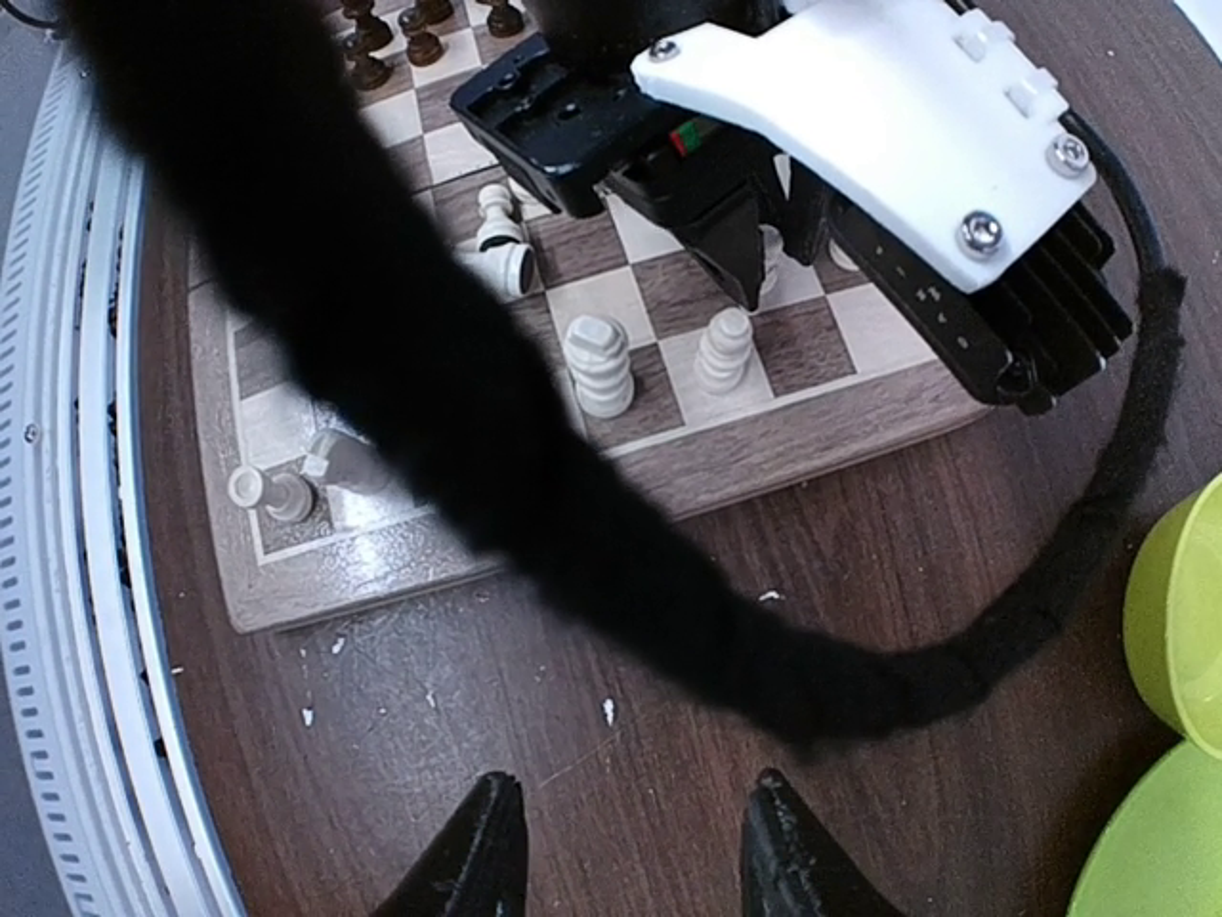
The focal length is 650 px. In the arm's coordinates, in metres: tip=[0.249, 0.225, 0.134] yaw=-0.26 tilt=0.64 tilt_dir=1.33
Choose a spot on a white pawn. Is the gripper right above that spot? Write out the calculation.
White pawn: pixel (596, 342)
Spot straight below the gripper: (637, 695)
Gap right in the image ~ -0.007 m
Gap up in the image ~ 0.093 m
Image right, in the arm's axes = (cos(yaw), sin(yaw)) = (cos(-0.26), sin(-0.26)) = (0.966, -0.257)
Image up, in the arm's axes = (-sin(yaw), cos(yaw)) = (0.257, 0.966)
Move = gap right * image right + gap up * image up = -0.007 * (0.966, -0.257) + 0.093 * (0.257, 0.966) = (0.017, 0.092) m
Goal = tip + move = (0.249, 0.225) + (0.017, 0.092) = (0.266, 0.317) m
Distance to move = sqrt(0.017**2 + 0.092**2) = 0.094 m
Lined up (within 0.02 m)? 0.094 >= 0.02, so no
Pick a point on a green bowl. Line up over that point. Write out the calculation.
Green bowl: pixel (1173, 602)
Spot straight below the gripper: (637, 695)
Gap right in the image ~ 0.182 m
Gap up in the image ~ 0.017 m
Image right, in the arm's axes = (cos(yaw), sin(yaw)) = (cos(-0.26), sin(-0.26)) = (0.966, -0.257)
Image up, in the arm's axes = (-sin(yaw), cos(yaw)) = (0.257, 0.966)
Move = gap right * image right + gap up * image up = 0.182 * (0.966, -0.257) + 0.017 * (0.257, 0.966) = (0.180, -0.030) m
Goal = tip + move = (0.249, 0.225) + (0.180, -0.030) = (0.429, 0.195) m
Distance to move = sqrt(0.180**2 + (-0.030)**2) = 0.182 m
Lined up before moving (within 0.02 m)? 0.182 >= 0.02, so no
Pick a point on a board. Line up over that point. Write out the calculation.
Board: pixel (846, 386)
Spot straight below the gripper: (637, 695)
Gap right in the image ~ 0.072 m
Gap up in the image ~ 0.100 m
Image right, in the arm's axes = (cos(yaw), sin(yaw)) = (cos(-0.26), sin(-0.26)) = (0.966, -0.257)
Image up, in the arm's axes = (-sin(yaw), cos(yaw)) = (0.257, 0.966)
Move = gap right * image right + gap up * image up = 0.072 * (0.966, -0.257) + 0.100 * (0.257, 0.966) = (0.095, 0.078) m
Goal = tip + move = (0.249, 0.225) + (0.095, 0.078) = (0.344, 0.303) m
Distance to move = sqrt(0.095**2 + 0.078**2) = 0.123 m
Lined up before moving (within 0.02 m)? 0.123 >= 0.02, so no
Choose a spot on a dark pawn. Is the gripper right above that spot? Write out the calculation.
Dark pawn: pixel (426, 48)
Spot straight below the gripper: (637, 695)
Gap right in the image ~ -0.085 m
Gap up in the image ~ 0.259 m
Image right, in the arm's axes = (cos(yaw), sin(yaw)) = (cos(-0.26), sin(-0.26)) = (0.966, -0.257)
Image up, in the arm's axes = (-sin(yaw), cos(yaw)) = (0.257, 0.966)
Move = gap right * image right + gap up * image up = -0.085 * (0.966, -0.257) + 0.259 * (0.257, 0.966) = (-0.016, 0.272) m
Goal = tip + move = (0.249, 0.225) + (-0.016, 0.272) = (0.233, 0.497) m
Distance to move = sqrt((-0.016)**2 + 0.272**2) = 0.272 m
Lined up (within 0.02 m)? 0.272 >= 0.02, so no
